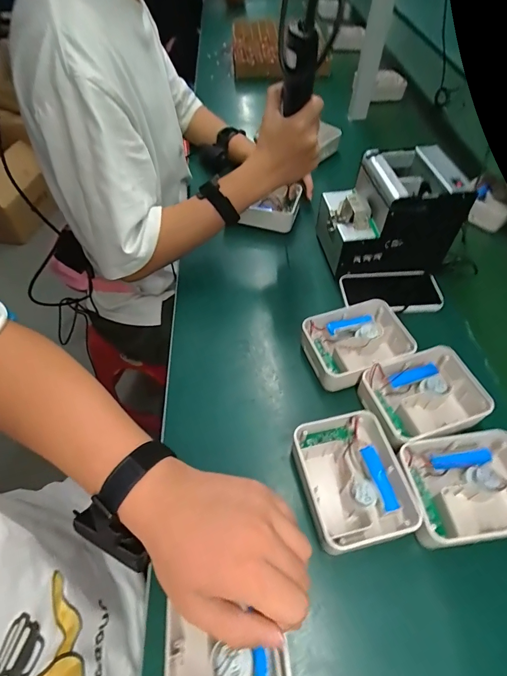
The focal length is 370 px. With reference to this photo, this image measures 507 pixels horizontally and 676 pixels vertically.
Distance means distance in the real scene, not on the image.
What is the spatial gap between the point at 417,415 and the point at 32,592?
0.420 m

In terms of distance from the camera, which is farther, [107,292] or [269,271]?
[107,292]

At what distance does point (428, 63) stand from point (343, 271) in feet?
4.493

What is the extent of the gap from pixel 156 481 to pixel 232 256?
1.411ft

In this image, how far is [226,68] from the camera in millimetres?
1089

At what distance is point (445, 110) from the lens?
1.037 metres

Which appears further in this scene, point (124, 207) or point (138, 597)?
point (124, 207)

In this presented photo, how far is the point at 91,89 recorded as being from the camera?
1.403 feet

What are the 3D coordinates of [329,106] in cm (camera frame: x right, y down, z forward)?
(22.1, -67.6, 108.7)

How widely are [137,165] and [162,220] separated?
0.078m

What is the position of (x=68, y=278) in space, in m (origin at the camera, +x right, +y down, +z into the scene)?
(-0.378, -0.122, 0.761)

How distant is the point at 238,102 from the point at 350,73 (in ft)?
1.117

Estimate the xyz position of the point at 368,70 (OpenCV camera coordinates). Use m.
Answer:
(0.265, -0.620, 0.862)

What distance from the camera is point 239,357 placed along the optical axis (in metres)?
0.519

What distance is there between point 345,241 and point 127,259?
1.025 ft

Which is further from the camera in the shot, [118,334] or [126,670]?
[118,334]

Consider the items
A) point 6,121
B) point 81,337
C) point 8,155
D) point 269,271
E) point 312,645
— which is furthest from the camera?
point 6,121

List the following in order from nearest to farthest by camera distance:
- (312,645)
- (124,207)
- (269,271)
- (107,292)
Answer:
(312,645) < (124,207) < (269,271) < (107,292)

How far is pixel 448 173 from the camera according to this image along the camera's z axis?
53.8 centimetres

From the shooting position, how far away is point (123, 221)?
47.3 centimetres

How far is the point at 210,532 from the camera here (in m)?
0.268

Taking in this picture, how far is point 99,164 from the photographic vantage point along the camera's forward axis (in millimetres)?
430

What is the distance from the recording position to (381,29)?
31.34 inches
